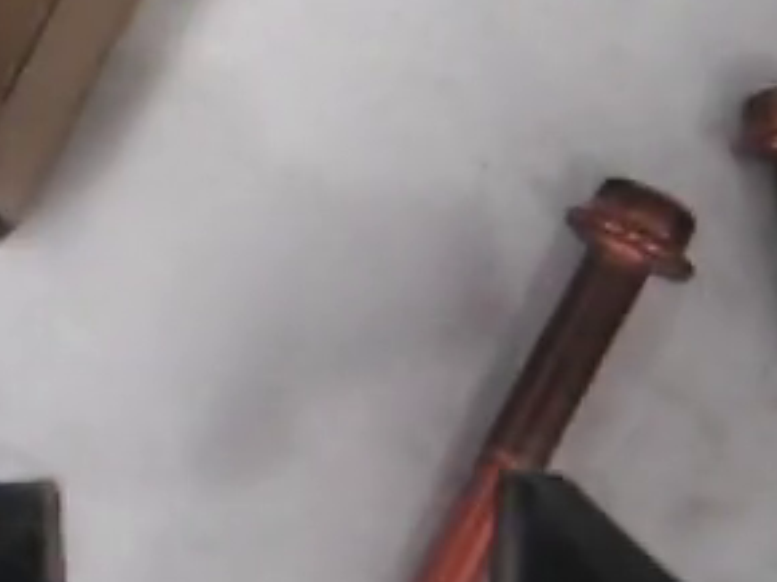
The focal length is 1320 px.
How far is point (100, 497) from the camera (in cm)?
20.2
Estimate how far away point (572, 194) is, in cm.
21.3
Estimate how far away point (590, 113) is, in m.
0.21
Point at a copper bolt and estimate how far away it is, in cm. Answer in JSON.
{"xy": [633, 229], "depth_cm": 19.6}
